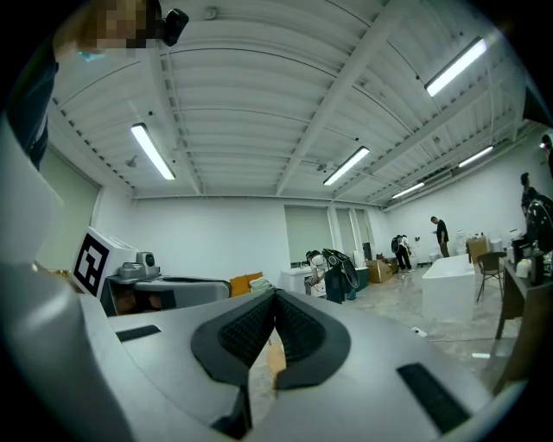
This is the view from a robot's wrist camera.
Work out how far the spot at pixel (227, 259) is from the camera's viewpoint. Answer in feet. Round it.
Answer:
~9 ft
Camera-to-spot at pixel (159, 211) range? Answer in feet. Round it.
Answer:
~8 ft
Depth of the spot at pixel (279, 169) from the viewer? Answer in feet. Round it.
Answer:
~8 ft
